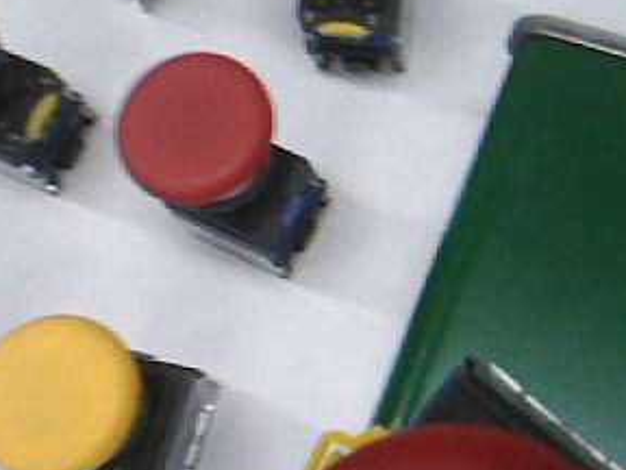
A grasp on the red button at (194, 120) requires a jaw opening of about 4 centimetres.
The camera is separated from the yellow button at (55, 399) by 24 centimetres.
